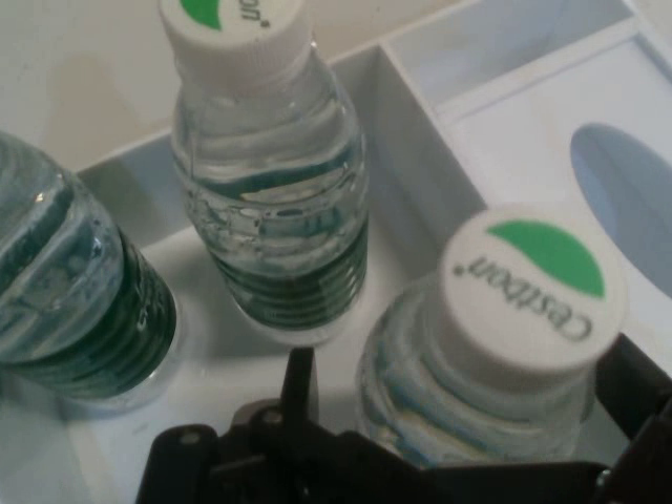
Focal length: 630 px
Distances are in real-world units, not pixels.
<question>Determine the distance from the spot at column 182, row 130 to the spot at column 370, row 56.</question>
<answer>My estimate is 134mm.</answer>
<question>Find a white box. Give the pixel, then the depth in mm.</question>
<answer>column 420, row 159, 283mm</answer>
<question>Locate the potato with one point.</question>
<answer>I can't answer that: there isn't a potato in the photo.</answer>
